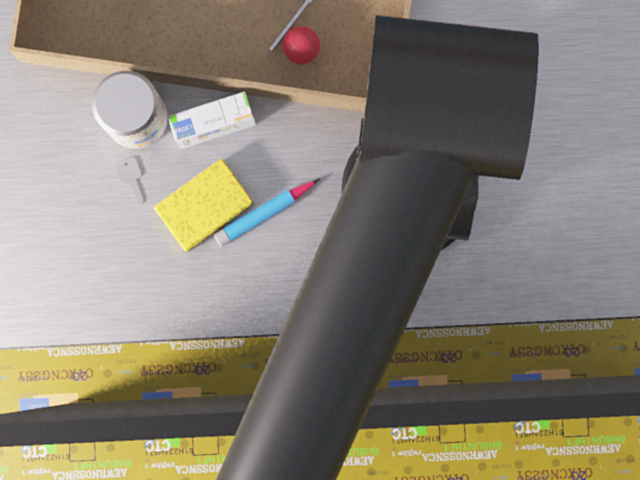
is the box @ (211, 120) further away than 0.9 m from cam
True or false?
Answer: True
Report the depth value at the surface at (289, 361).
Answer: Close to 1.45 m.
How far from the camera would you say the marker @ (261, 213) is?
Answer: 2.06 m or so.
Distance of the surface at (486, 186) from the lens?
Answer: Roughly 2.08 m from the viewpoint.
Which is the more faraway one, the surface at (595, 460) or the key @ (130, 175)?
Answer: The surface at (595, 460) is further.
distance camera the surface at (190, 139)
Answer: About 2.03 m.
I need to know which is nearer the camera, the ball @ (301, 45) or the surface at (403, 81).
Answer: The surface at (403, 81), I think.
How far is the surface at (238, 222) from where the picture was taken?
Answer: Its depth is about 2.06 m.
